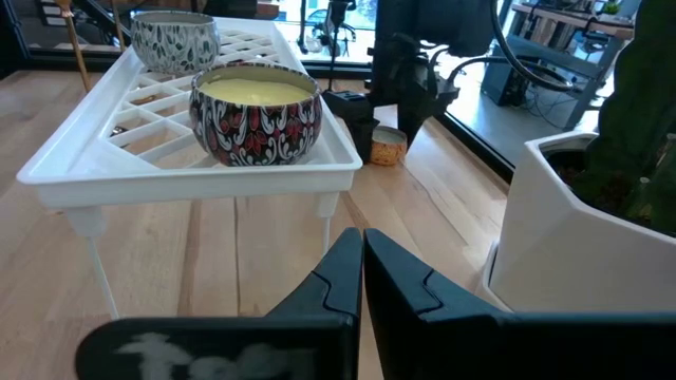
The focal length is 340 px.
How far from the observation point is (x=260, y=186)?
153 millimetres

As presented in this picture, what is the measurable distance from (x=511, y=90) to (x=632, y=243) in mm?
3636

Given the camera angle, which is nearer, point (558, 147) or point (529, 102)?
point (558, 147)

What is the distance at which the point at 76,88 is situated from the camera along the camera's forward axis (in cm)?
57.2

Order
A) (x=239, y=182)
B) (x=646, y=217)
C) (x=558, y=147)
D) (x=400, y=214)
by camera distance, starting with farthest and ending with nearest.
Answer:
1. (x=400, y=214)
2. (x=558, y=147)
3. (x=646, y=217)
4. (x=239, y=182)

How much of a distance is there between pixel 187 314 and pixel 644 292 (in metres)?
0.292

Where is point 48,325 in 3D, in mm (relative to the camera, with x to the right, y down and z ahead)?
(-201, 95, 240)

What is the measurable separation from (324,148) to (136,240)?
0.741 ft

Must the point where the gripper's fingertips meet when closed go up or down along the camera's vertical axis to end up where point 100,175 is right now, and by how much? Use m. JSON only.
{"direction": "up", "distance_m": 0.024}

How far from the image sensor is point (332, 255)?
84mm

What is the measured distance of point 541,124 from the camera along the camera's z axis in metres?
3.055

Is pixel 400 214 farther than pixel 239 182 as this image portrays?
Yes

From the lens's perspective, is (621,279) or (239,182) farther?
(621,279)

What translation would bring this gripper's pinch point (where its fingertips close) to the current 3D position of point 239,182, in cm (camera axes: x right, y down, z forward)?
(-5.2, -2.2, 4.0)

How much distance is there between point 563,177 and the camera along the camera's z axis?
0.253m

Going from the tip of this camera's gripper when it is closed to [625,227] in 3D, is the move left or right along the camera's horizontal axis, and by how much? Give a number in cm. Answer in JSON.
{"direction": "right", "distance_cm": 13.9}

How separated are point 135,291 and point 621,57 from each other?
1.214ft

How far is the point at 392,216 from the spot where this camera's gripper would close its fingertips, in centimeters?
28.0

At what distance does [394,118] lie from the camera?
0.588 m

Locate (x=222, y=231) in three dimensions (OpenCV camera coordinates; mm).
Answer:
(-110, 41, 334)

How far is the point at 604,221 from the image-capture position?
181 millimetres

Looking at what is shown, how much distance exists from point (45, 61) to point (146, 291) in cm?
60.4

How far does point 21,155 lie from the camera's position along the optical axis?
39.8 cm

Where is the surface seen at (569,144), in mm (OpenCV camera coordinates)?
(179, -35, 264)

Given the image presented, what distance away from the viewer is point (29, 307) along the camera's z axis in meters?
0.249

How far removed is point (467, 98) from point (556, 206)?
11.468 feet

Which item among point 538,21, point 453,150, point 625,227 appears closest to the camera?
point 625,227
